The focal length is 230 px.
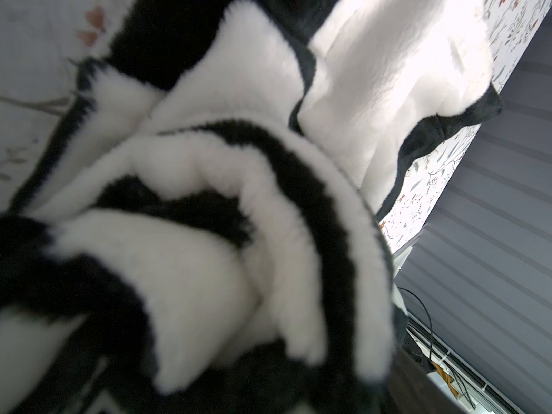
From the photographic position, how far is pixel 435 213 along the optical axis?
1.798 ft

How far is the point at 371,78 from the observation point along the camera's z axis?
0.10m

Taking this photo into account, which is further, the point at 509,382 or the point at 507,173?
the point at 509,382

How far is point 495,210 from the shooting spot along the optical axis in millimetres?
457

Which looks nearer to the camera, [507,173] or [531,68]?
[531,68]

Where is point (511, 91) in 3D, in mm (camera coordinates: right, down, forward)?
(403, -185, 391)

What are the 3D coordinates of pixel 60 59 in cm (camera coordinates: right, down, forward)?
(-5.7, -3.6, 6.1)

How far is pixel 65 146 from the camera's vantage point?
2.73 inches

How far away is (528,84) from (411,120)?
0.41 m

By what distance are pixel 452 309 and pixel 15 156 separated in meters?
0.78

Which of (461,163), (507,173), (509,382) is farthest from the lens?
(509,382)

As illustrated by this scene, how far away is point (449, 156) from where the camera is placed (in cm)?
36.7

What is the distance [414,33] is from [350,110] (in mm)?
37

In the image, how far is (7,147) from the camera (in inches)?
2.50

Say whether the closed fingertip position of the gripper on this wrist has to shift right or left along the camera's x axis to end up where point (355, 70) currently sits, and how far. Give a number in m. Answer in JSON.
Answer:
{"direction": "right", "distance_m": 0.035}

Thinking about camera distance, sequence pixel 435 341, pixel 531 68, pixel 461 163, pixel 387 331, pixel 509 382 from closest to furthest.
pixel 387 331
pixel 531 68
pixel 461 163
pixel 509 382
pixel 435 341

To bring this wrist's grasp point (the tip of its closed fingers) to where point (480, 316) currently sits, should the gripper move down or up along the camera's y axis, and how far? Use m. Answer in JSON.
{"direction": "down", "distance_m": 0.188}

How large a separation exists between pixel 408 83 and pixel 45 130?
13.5cm

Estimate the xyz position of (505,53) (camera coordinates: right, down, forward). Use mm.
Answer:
(290, -181, 288)

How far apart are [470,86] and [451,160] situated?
282mm

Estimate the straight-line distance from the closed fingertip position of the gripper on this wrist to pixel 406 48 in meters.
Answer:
0.13

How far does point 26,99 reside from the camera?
0.06 metres

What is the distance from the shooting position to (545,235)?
41.2 centimetres

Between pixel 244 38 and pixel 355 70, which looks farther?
pixel 355 70

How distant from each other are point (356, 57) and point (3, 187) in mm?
132

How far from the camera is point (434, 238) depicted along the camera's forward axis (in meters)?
0.57

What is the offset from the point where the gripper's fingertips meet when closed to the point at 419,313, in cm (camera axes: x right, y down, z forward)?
(41.1, 23.7, 56.8)
